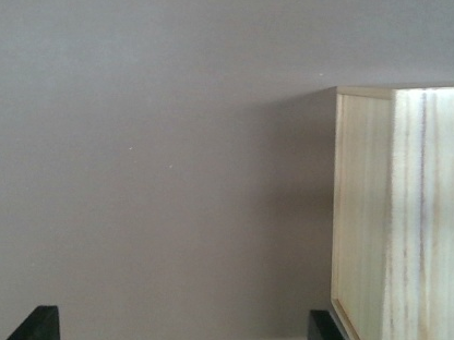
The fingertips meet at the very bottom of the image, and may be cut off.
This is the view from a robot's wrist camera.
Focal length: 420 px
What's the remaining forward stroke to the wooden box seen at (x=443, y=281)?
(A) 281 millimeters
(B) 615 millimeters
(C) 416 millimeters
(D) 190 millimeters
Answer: A
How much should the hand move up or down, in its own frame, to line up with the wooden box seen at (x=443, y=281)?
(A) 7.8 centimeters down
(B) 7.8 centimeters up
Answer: A
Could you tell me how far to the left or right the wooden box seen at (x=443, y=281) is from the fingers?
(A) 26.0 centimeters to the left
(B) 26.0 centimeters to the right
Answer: B
